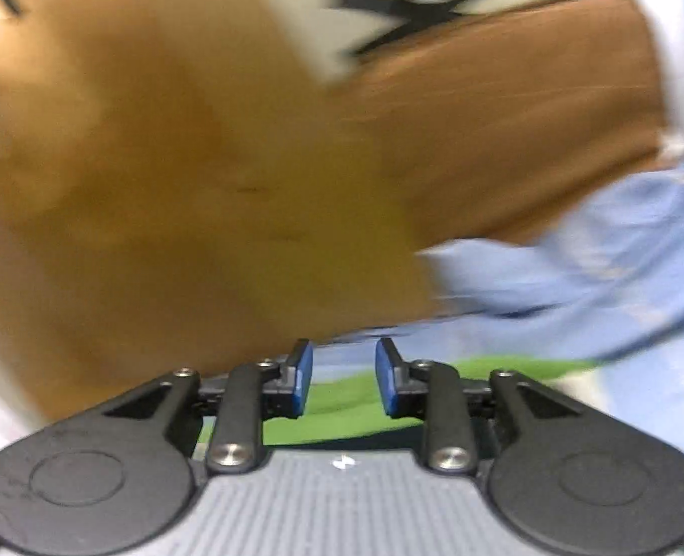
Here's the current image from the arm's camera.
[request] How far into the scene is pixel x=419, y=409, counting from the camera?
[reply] Roughly 0.094 m from the viewpoint.
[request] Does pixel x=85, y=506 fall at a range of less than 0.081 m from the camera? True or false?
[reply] true
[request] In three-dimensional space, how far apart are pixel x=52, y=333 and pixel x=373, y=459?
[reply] Straight line: 0.517 m.
